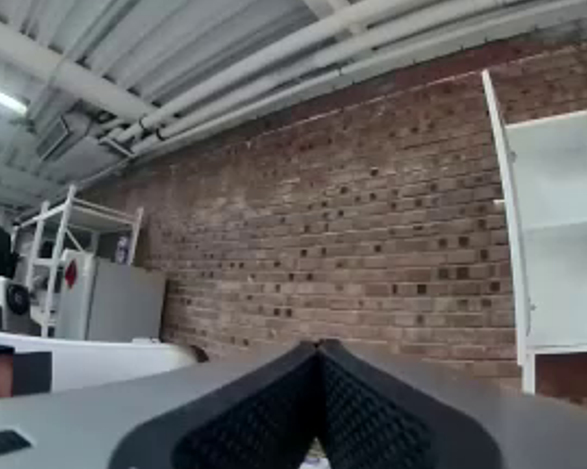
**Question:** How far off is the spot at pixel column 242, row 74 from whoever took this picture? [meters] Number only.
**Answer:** 1.60

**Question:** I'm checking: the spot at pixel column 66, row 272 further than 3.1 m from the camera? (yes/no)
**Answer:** No

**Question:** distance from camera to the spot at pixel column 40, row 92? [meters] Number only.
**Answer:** 2.22

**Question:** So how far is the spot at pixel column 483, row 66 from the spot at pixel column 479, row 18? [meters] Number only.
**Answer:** 0.22

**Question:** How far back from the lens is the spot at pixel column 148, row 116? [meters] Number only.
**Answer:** 2.16

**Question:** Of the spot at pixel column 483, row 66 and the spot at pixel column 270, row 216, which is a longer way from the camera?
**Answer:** spot at pixel column 270, row 216

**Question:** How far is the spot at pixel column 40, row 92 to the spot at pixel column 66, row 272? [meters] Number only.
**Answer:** 1.55

